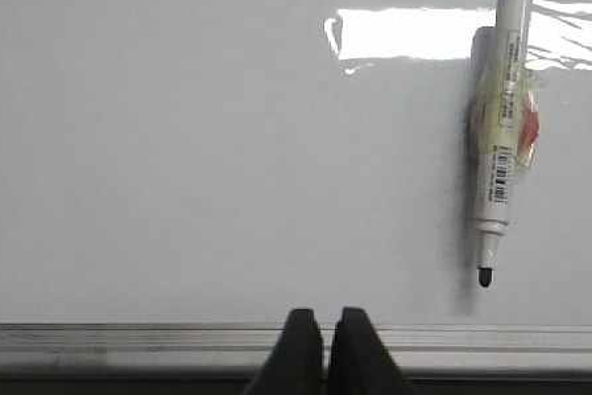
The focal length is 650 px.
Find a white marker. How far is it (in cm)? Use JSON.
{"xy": [503, 110], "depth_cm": 27.6}
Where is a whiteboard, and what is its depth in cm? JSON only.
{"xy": [189, 91], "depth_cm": 29.7}
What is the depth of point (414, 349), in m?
0.27
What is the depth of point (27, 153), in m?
0.28
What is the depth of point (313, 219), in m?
0.28
